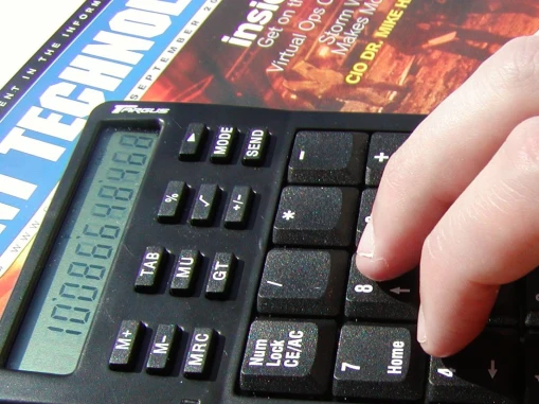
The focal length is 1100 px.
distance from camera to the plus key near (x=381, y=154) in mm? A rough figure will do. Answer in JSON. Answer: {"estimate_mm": 233}
